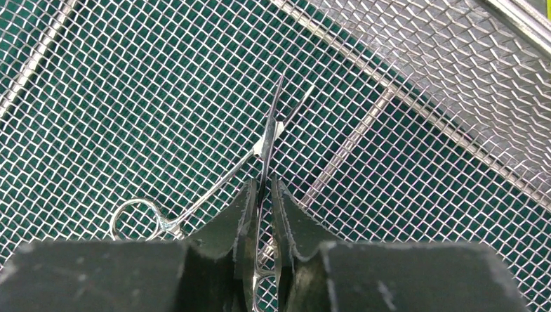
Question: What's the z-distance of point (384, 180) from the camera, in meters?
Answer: About 0.158 m

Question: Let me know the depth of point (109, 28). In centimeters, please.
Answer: About 15.1 cm

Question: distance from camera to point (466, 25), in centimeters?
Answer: About 10.0 cm

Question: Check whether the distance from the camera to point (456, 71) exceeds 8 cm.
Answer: Yes

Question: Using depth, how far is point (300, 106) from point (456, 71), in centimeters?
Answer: About 6.9 cm

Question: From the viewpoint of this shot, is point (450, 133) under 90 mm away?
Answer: No

